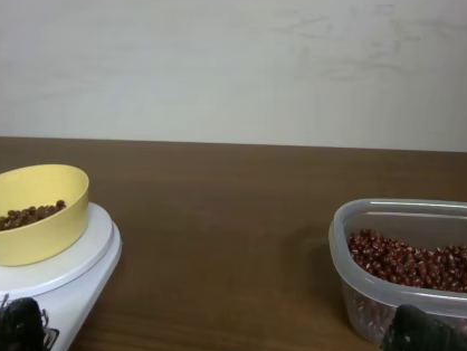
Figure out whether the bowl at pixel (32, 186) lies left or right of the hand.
left
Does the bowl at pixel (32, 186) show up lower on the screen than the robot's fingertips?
no
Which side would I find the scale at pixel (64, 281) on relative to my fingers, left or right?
left
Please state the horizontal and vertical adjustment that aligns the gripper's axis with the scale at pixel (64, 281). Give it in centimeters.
left 13.2 centimeters, down 12.8 centimeters
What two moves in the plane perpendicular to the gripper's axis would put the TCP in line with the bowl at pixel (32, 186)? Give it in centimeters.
left 19.8 centimeters, down 8.5 centimeters
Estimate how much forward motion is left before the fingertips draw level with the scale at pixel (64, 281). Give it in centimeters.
17.1 centimeters
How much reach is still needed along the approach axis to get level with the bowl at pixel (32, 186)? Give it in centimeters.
27.2 centimeters
